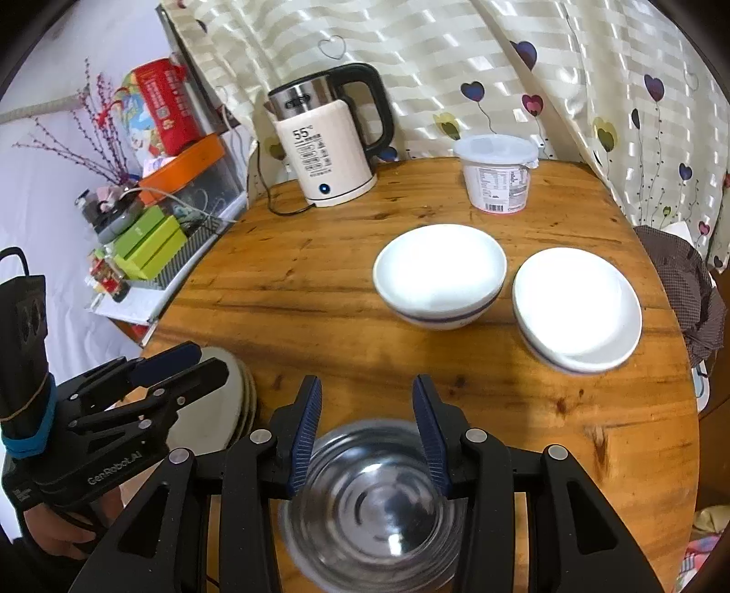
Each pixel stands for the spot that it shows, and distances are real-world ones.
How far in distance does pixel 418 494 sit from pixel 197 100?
3.139 feet

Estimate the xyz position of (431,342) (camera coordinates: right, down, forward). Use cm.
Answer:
(6.0, 3.0, 24.7)

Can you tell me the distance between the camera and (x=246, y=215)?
589mm

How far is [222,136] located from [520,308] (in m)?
0.824

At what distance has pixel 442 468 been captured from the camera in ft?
0.227

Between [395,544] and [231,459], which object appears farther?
[395,544]

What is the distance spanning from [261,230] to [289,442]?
495 mm

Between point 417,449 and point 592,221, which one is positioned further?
point 592,221

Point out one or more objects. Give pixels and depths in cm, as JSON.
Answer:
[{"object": "round wooden counter", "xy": [456, 373], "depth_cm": 22.0}, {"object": "electric kettle", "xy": [329, 146], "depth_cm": 39.5}, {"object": "side shelf", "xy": [149, 299], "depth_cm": 50.7}, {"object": "shiny steel bowl", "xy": [374, 501], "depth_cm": 16.8}, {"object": "lidded white food tub", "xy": [497, 175], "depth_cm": 28.5}]

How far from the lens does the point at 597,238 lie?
25.9 centimetres

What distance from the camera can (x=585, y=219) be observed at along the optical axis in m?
0.285

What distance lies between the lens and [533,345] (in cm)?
16.2

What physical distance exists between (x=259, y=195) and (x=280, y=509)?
0.689 metres

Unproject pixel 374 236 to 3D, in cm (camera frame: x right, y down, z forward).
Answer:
(1.3, -9.9, 37.5)

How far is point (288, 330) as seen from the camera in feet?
1.009

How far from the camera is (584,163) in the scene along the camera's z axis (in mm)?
380

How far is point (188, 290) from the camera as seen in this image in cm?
45.3

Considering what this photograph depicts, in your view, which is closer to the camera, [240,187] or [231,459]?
[231,459]
